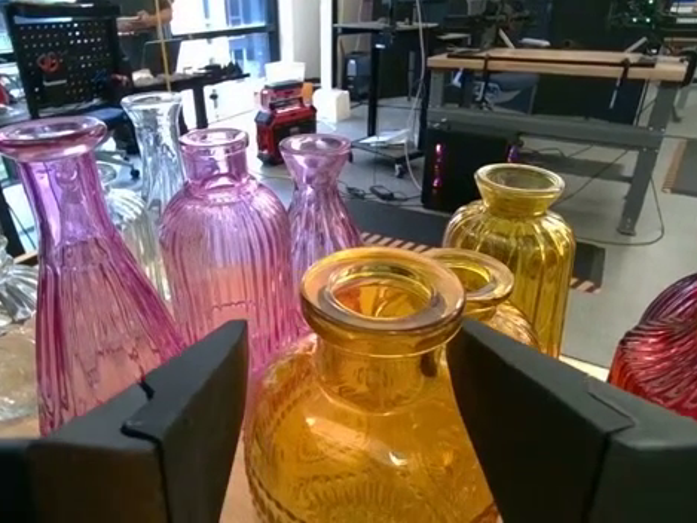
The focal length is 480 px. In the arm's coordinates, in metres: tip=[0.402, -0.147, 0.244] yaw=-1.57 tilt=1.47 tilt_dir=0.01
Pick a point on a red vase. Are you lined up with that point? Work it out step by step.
Red vase: at (694, 361)
Going straight down, the gripper lands at: (357, 339)
Offset right in the image ≈ 0.086 m
Offset up in the image ≈ 0.008 m (measured in the arm's xy plane; from this camera angle, the point appears below the landing spot)
Image right, in the arm's axes = (cos(yaw), sin(yaw)) = (cos(-1.57), sin(-1.57)) = (0.001, -1.000)
Image up, in the arm's axes = (-sin(yaw), cos(yaw)) = (1.000, 0.001)
Move = offset right × image right + offset up × image up = 0.086 × (0.001, -1.000) + 0.008 × (1.000, 0.001) = (0.008, -0.086) m
New position = tip + move = (0.402, -0.147) + (0.008, -0.086) = (0.410, -0.233) m
Distance to move = √(0.008² + (-0.086)²) = 0.086 m
Lined up (within 0.02 m)? 0.086 ≥ 0.02, so no
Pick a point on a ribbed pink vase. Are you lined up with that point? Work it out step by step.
Ribbed pink vase: at (324, 234)
Going straight down, the gripper lands at: (357, 339)
Offset right in the image ≈ -0.006 m
Offset up in the image ≈ 0.144 m
Image right, in the arm's axes = (cos(yaw), sin(yaw)) = (cos(-1.57), sin(-1.57)) = (0.001, -1.000)
Image up, in the arm's axes = (-sin(yaw), cos(yaw)) = (1.000, 0.001)
Move = offset right × image right + offset up × image up = -0.006 × (0.001, -1.000) + 0.144 × (1.000, 0.001) = (0.144, 0.006) m
New position = tip + move = (0.402, -0.147) + (0.144, 0.006) = (0.546, -0.141) m
Distance to move = √(0.144² + 0.006²) = 0.144 m
Lined up (within 0.02 m)? 0.144 ≥ 0.02, so no
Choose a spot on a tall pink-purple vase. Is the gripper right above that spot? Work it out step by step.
Tall pink-purple vase: at (226, 226)
Going straight down, the gripper lands at: (357, 339)
Offset right in the image ≈ -0.049 m
Offset up in the image ≈ 0.107 m
Image right, in the arm's axes = (cos(yaw), sin(yaw)) = (cos(-1.57), sin(-1.57)) = (0.001, -1.000)
Image up, in the arm's axes = (-sin(yaw), cos(yaw)) = (1.000, 0.001)
Move = offset right × image right + offset up × image up = -0.049 × (0.001, -1.000) + 0.107 × (1.000, 0.001) = (0.107, 0.049) m
New position = tip + move = (0.402, -0.147) + (0.107, 0.049) = (0.509, -0.098) m
Distance to move = √(0.107² + 0.049²) = 0.118 m
Lined up (within 0.02 m)? 0.118 ≥ 0.02, so no
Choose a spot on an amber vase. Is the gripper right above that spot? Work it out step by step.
Amber vase: at (506, 226)
Going straight down, the gripper lands at: (357, 339)
Offset right in the image ≈ 0.068 m
Offset up in the image ≈ 0.092 m
Image right, in the arm's axes = (cos(yaw), sin(yaw)) = (cos(-1.57), sin(-1.57)) = (0.001, -1.000)
Image up, in the arm's axes = (-sin(yaw), cos(yaw)) = (1.000, 0.001)
Move = offset right × image right + offset up × image up = 0.068 × (0.001, -1.000) + 0.092 × (1.000, 0.001) = (0.092, -0.068) m
New position = tip + move = (0.402, -0.147) + (0.092, -0.068) = (0.494, -0.215) m
Distance to move = √(0.092² + (-0.068)²) = 0.114 m
Lined up (within 0.02 m)? 0.114 ≥ 0.02, so no
